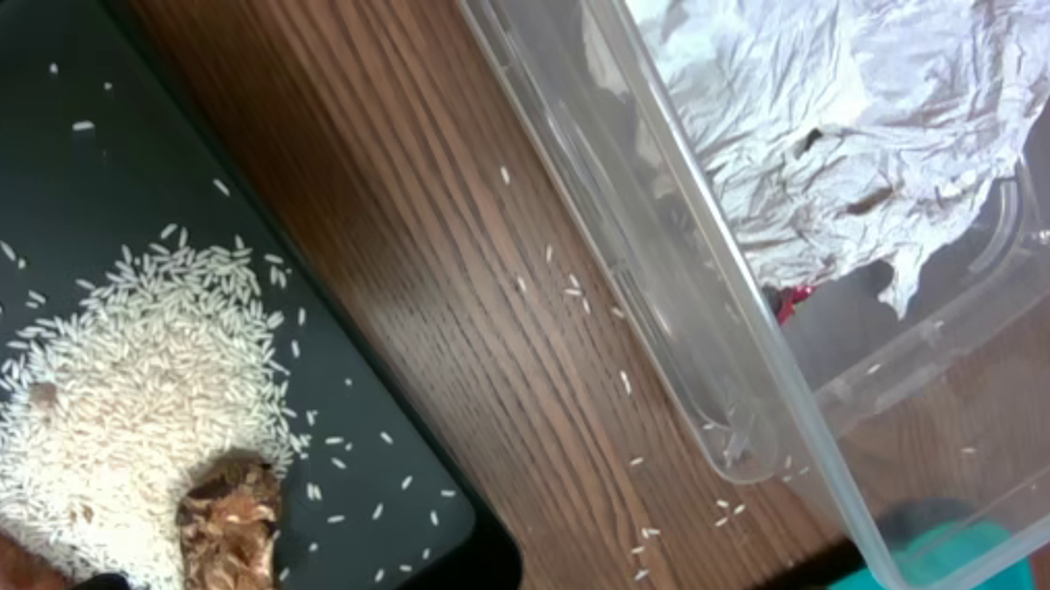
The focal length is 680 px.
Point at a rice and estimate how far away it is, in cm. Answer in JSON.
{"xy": [162, 396], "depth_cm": 24.5}
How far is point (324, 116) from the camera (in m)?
0.231
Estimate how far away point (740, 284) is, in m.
0.164
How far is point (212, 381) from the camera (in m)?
0.247
